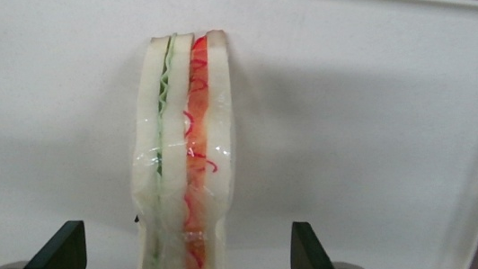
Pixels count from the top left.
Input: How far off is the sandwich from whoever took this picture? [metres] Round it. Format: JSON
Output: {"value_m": 0.16}
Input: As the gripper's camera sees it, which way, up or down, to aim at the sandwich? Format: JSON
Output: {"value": "up"}
